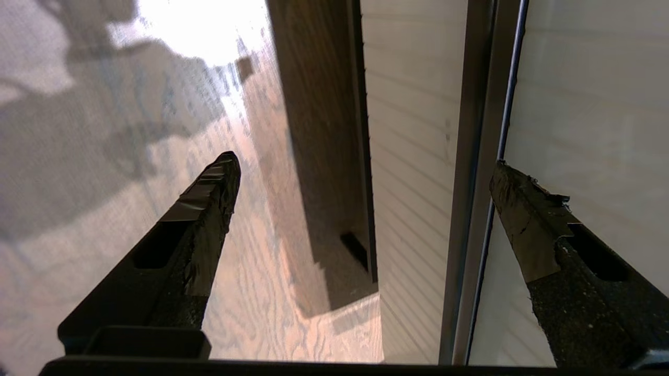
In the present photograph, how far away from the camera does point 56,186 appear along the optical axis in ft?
1.099

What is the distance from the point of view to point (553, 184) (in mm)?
154

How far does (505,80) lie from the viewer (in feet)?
0.490

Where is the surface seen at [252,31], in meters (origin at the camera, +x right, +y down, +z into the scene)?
(-0.088, -0.166, 0.349)

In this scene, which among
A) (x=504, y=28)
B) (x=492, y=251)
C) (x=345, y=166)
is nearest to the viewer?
(x=504, y=28)

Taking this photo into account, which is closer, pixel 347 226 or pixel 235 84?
pixel 235 84

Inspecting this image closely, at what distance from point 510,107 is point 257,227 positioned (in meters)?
0.363

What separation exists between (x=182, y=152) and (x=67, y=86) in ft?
0.376

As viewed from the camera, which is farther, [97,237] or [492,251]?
[97,237]

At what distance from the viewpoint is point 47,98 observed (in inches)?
11.93

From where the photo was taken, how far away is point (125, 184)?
0.362 meters

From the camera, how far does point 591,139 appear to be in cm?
13.2

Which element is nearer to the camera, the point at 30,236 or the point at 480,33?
the point at 480,33

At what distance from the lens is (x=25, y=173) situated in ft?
1.049

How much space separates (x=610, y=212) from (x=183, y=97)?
36.1 centimetres

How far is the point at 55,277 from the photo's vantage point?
1.217ft

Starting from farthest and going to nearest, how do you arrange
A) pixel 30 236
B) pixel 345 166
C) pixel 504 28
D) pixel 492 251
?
1. pixel 345 166
2. pixel 30 236
3. pixel 492 251
4. pixel 504 28

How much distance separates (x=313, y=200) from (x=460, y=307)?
273 mm

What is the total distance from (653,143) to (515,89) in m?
0.058

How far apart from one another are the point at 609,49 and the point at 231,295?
1.602 ft

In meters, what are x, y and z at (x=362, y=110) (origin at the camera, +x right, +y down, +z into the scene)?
(0.026, -0.075, 0.323)

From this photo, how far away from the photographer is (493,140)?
0.166 meters

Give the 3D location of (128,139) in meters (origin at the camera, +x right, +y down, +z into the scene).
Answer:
(-0.214, -0.051, 0.345)
